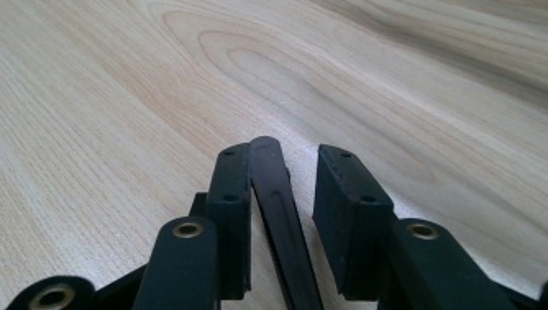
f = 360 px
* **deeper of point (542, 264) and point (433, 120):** Point (433, 120).
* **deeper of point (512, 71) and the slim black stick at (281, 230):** Point (512, 71).
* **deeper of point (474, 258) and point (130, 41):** Point (130, 41).
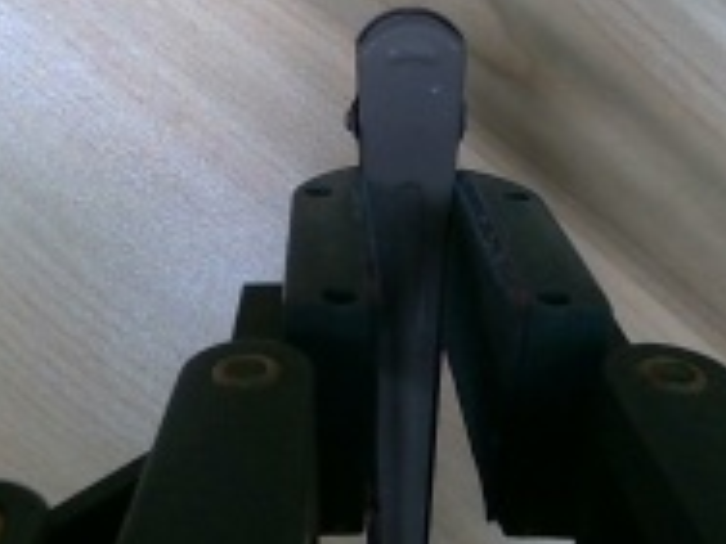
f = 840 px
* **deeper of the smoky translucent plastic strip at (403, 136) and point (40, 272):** Point (40, 272).
